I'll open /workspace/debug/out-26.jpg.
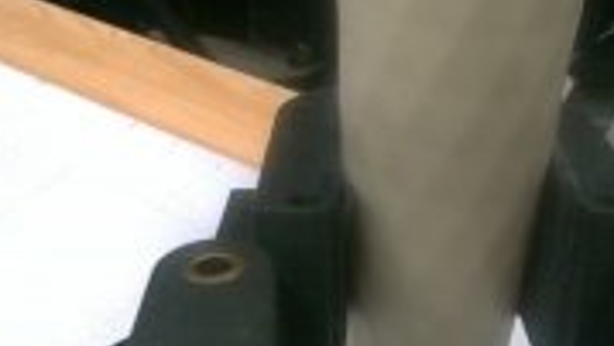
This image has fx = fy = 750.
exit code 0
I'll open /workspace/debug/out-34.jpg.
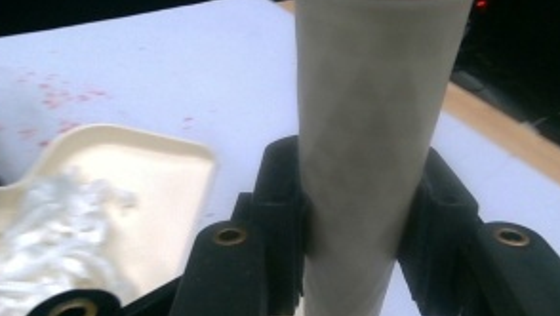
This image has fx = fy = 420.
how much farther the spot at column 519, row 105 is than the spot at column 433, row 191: 165 centimeters.
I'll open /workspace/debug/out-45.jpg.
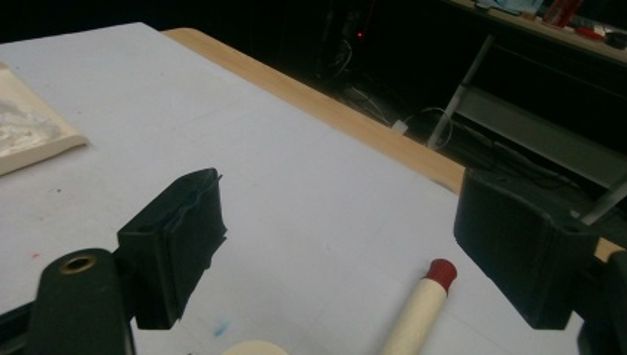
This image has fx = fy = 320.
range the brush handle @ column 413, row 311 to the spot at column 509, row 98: 152 centimeters.
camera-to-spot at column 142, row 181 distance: 29 centimeters.
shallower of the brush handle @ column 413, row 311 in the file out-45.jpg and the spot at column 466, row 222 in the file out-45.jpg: The spot at column 466, row 222 in the file out-45.jpg.
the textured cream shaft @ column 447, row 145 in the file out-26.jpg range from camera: 7 centimeters.
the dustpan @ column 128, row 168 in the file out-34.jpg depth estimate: 31 centimeters.
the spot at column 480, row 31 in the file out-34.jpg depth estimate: 186 centimeters.
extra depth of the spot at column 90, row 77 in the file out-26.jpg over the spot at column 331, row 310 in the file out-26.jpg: 41 centimeters.
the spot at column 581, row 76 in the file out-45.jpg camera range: 124 centimeters.
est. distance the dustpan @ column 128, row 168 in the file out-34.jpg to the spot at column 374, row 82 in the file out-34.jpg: 28 centimeters.
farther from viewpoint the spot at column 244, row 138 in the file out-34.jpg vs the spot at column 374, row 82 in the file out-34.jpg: The spot at column 244, row 138 in the file out-34.jpg.
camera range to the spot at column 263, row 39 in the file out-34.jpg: 48 centimeters.
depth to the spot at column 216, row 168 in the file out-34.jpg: 32 centimeters.
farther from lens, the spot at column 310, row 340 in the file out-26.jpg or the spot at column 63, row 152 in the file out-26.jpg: The spot at column 63, row 152 in the file out-26.jpg.
